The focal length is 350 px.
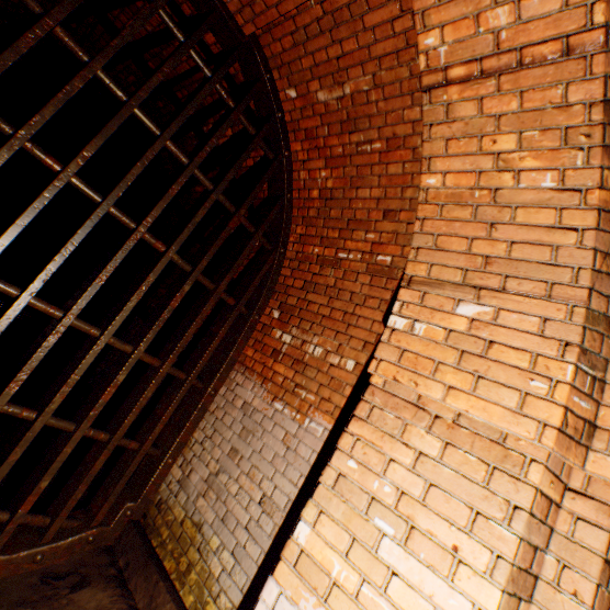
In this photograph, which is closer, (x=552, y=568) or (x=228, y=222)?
(x=552, y=568)

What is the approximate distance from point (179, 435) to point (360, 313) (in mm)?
2102

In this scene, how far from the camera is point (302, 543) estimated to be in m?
1.72

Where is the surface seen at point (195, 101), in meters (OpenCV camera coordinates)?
(-0.91, -1.70, 2.89)

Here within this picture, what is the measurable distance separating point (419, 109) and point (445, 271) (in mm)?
1390

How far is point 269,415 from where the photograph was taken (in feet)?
10.2

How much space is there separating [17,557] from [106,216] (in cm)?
791

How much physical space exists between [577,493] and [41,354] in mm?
3256

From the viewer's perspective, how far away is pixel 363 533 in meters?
1.60

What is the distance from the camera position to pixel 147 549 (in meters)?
3.00

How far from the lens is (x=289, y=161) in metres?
3.59

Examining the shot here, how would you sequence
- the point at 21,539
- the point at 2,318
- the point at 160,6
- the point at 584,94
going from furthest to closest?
1. the point at 21,539
2. the point at 160,6
3. the point at 2,318
4. the point at 584,94

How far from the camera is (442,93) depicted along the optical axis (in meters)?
1.71

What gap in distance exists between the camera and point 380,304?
2.89 metres

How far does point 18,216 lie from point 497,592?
3274 millimetres

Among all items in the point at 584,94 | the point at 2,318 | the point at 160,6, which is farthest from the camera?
the point at 160,6

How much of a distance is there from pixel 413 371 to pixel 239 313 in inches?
95.6

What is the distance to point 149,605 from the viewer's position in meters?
2.70

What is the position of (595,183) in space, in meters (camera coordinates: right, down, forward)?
(1.20, -0.50, 1.40)

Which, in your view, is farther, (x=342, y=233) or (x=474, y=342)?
(x=342, y=233)

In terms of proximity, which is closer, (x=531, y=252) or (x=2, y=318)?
(x=531, y=252)

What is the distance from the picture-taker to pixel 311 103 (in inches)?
124

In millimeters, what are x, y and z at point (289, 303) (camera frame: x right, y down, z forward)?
(-159, -25, 3612)
